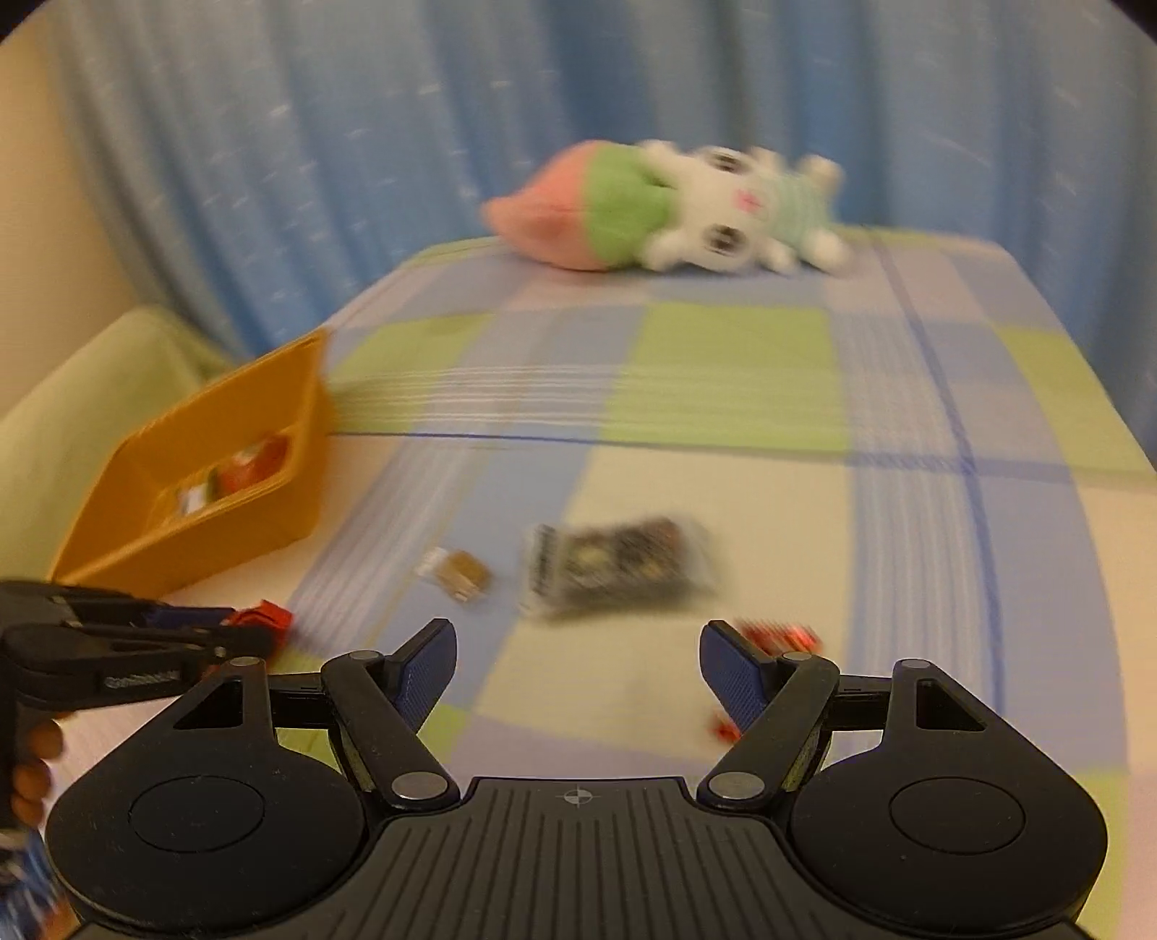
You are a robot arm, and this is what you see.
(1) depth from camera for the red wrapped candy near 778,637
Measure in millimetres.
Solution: 200
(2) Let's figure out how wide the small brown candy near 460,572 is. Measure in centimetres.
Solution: 2.3
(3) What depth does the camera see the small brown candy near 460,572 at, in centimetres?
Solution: 26.3
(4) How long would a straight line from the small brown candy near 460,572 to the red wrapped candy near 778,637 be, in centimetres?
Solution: 15.2
